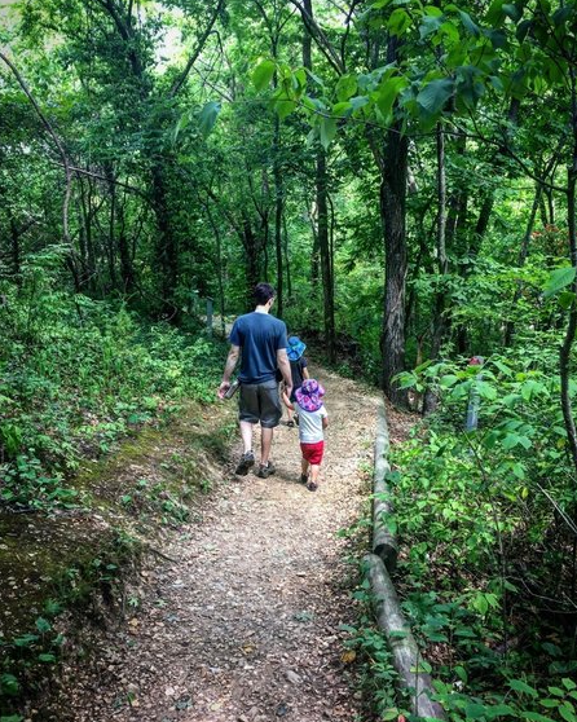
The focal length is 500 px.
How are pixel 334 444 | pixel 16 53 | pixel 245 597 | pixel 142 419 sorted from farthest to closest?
pixel 16 53 > pixel 334 444 > pixel 142 419 > pixel 245 597

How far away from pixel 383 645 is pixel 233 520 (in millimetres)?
2736

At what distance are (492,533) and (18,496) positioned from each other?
156 inches

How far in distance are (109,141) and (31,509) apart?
10.1m

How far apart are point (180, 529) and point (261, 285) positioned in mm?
2968

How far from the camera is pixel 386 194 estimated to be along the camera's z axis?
10.6 meters

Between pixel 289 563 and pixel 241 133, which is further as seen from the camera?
pixel 241 133

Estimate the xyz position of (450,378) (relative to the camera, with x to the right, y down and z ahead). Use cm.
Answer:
(84, 9, 261)

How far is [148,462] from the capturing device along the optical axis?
18.6 ft

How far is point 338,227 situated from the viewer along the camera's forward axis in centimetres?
1476

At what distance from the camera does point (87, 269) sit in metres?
15.6

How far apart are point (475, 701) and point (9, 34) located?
70.8 feet

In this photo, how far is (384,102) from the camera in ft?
5.87

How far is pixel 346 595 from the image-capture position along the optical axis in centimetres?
418

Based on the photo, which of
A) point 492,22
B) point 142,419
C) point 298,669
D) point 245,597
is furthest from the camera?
point 142,419

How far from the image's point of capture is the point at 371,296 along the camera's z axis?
607 inches

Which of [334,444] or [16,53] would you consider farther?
[16,53]

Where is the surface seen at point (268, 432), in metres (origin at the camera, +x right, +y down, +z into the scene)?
(-0.26, 0.94, 6.59)

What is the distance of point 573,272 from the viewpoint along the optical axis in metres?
1.61

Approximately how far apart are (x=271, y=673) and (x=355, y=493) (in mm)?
3203

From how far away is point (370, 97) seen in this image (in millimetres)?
1945

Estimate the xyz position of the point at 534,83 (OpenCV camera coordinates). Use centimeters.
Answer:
(111, -125, 223)

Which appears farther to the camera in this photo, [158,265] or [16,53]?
[16,53]
